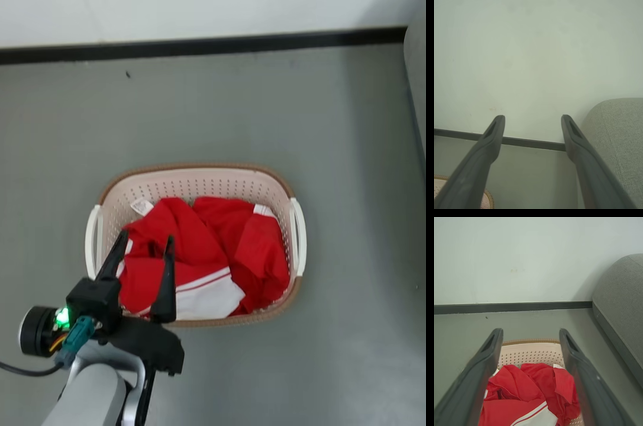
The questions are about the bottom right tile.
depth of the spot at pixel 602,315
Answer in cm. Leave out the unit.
60.1
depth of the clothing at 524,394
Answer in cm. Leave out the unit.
37.2
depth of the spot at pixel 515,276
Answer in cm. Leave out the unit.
56.4
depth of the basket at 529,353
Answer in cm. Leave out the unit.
43.5
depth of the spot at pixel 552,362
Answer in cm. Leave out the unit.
47.2
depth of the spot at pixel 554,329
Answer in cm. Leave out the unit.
64.9
